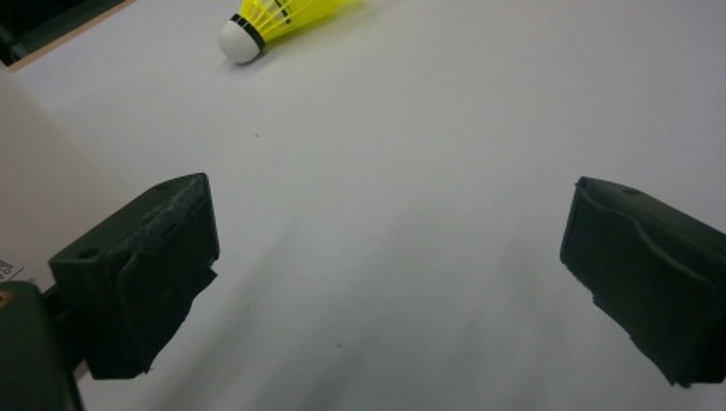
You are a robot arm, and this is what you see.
Is distance camera to the spot at (x=576, y=339) smaller than 5.4 cm? Answer yes or no.
Answer:
No.
Is distance camera to the spot at (x=470, y=149) smaller than 34 cm? Answer yes or no.
Answer:
Yes.
Is distance camera to the spot at (x=52, y=213) smaller than 6 cm? Answer yes or no.
Answer:
No.
Is distance camera to the spot at (x=158, y=79) smaller than 10 cm? Answer yes or no.
Answer:
No.
Is distance camera to the spot at (x=576, y=250) smaller than 10 cm? Answer yes or no.
Answer:
Yes.
Is distance camera to the spot at (x=670, y=250) smaller than 13 cm? Answer yes or no.
Answer:
Yes.
